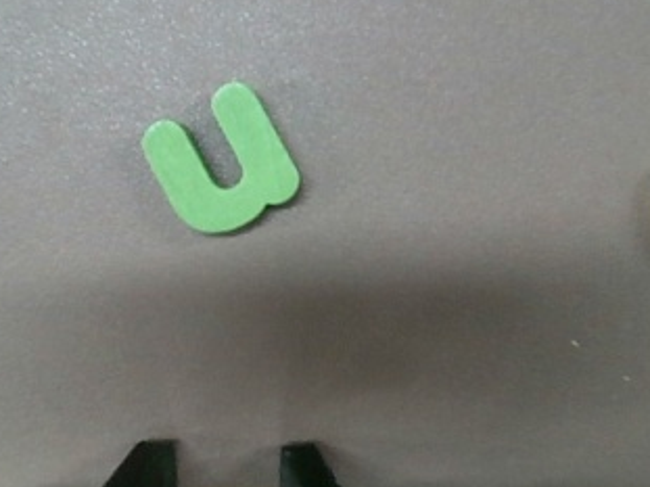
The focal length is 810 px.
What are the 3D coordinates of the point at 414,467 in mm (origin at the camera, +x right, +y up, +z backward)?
(17, -43, -160)

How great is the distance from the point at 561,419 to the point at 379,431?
0.04 m

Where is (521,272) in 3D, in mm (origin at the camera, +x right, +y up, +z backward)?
(37, -5, -158)

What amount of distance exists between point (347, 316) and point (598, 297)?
0.157 ft

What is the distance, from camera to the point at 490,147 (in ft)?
0.51

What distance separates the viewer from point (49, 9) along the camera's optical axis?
0.488ft

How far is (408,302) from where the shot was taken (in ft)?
0.52

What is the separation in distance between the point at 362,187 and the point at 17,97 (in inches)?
2.68

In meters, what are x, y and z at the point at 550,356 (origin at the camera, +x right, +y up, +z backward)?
(0.043, -0.021, -0.159)

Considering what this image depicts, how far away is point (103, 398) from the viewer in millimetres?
156

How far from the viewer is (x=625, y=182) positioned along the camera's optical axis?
157 mm

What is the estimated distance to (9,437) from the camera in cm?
15.6

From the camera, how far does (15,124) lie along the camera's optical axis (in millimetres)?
151

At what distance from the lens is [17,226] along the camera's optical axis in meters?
0.15

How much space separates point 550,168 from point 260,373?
68 millimetres

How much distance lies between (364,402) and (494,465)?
28 mm

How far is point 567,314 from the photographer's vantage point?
6.25 inches
